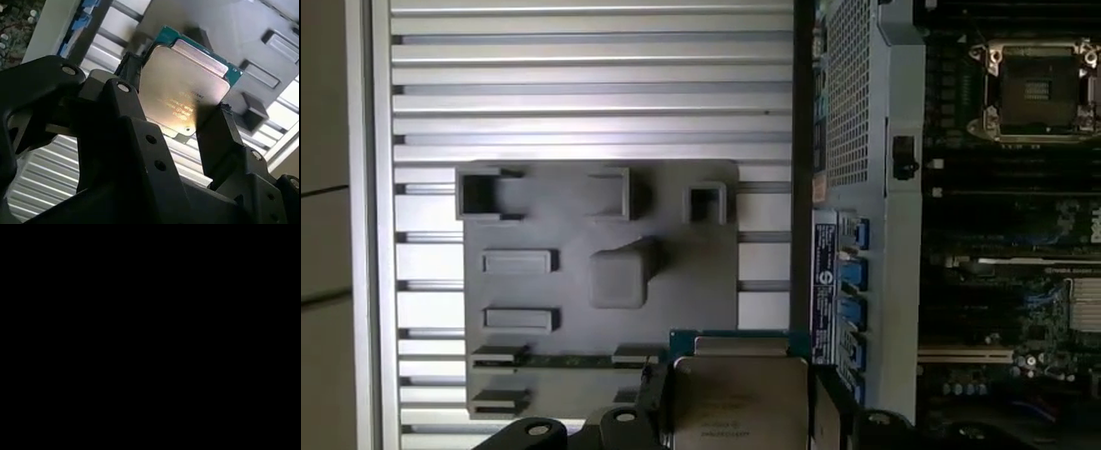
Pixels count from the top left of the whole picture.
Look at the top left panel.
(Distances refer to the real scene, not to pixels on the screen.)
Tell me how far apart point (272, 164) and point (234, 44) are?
23.4 centimetres

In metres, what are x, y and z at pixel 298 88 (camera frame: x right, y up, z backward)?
(0.213, 0.033, -0.412)

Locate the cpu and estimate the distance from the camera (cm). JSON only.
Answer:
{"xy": [185, 92], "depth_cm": 14.0}

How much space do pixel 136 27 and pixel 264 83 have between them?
0.185 meters

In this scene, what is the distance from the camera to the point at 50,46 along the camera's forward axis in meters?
0.208

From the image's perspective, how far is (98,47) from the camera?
388 mm

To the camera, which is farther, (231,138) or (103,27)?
(103,27)

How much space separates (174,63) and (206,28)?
0.826ft

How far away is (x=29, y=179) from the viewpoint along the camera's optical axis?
522 mm

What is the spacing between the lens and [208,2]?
0.347 metres

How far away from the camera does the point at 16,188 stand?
0.534 m

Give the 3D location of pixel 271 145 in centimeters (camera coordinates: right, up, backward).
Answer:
(19.6, -5.3, -47.0)

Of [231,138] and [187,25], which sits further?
[187,25]

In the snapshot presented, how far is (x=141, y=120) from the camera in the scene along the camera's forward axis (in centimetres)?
9.2

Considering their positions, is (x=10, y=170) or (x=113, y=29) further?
(x=113, y=29)

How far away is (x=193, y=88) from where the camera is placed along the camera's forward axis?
5.47 inches

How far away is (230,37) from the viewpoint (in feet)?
1.210

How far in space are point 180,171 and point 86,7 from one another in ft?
1.143
